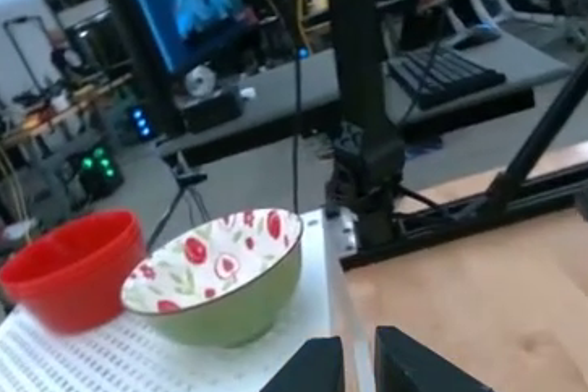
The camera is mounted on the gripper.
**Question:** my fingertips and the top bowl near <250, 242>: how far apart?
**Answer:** approx 28.0 centimetres

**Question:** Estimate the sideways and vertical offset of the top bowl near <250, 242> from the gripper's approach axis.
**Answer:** left: 4.9 centimetres; down: 6.8 centimetres

